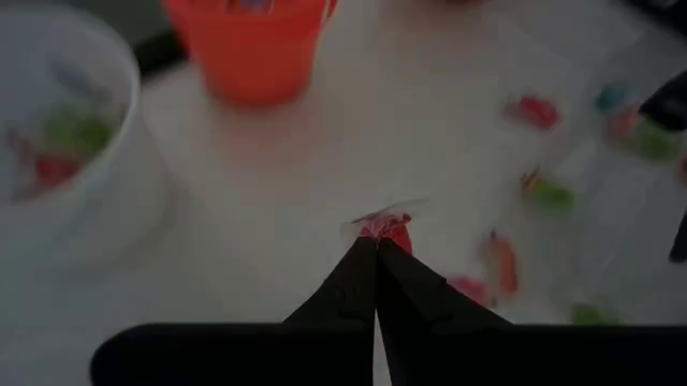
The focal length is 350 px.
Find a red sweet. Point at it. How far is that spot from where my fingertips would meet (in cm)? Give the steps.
Where the fingertips would meet: at (378, 256), depth: about 11.0 cm
Red sweet: at (538, 108), depth: about 37.9 cm
Ahead = object depth - fingertip depth = 37.9 - 11.0 = 26.9 cm
Right of the fingertips: about 20.1 cm
Down from the fingertips: about -11.5 cm
Straight-line distance = sqrt(ahead^2 + right^2 + down^2) = sqrt(26.9^2 + 20.1^2 + (-11.5)^2) = 35.5 cm
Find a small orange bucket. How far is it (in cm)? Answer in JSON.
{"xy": [251, 44], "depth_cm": 25.1}
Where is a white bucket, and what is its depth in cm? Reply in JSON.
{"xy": [68, 64], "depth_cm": 22.9}
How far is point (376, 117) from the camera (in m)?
0.346
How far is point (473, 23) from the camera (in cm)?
43.3
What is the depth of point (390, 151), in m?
0.329
